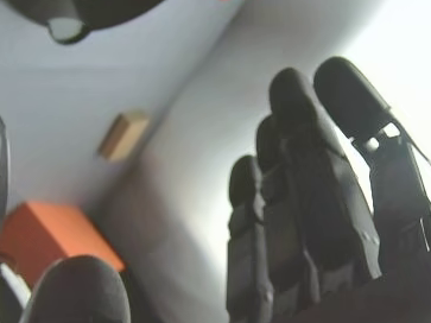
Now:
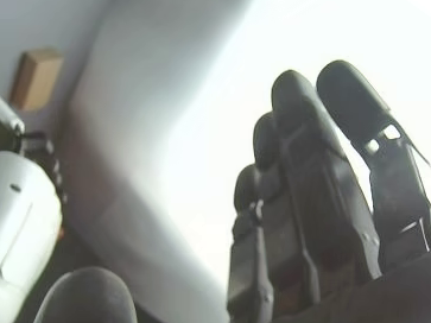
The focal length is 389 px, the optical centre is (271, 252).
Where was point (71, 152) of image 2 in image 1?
[137, 195]
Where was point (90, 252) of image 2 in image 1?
[138, 283]
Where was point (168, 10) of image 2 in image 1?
[242, 83]
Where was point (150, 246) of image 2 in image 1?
[195, 281]
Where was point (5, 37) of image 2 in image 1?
[109, 103]
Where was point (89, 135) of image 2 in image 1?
[155, 181]
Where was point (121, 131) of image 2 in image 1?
[185, 179]
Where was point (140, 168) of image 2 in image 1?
[197, 212]
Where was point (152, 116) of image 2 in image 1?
[215, 169]
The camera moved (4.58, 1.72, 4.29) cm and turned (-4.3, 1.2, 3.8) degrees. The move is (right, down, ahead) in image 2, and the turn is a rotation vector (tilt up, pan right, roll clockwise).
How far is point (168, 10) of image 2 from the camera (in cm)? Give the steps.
Match in image 1: (242, 83)
Lens distortion: small
With the camera's turn undone = (242, 83) rotated by (4.3, -1.2, -3.8) degrees = (220, 49)
Parallax in x = 220 - 168 = 52 px
Pixels from centre = 220 - 271 = -51 px
Depth = (focal length × move right - pixels from centre × move ahead) / parallax = (389 × 4.58 - (-51) × 4.29) / 52 = (1781.62 - (-218.79)) / 52 = 2000.41 / 52 = 38.5 cm
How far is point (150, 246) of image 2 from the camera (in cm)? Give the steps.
Match in image 1: (195, 281)
Lens distortion: small
With the camera's turn undone = (195, 281) rotated by (4.3, -1.2, -3.8) degrees = (188, 257)
Parallax in x = 188 - 150 = 38 px
Pixels from centre = 188 - 271 = -83 px
Depth = (focal length × move right - pixels from centre × move ahead) / parallax = (389 × 4.58 - (-83) × 4.29) / 38 = (1781.62 - (-356.07)) / 38 = 2137.69 / 38 = 56.3 cm
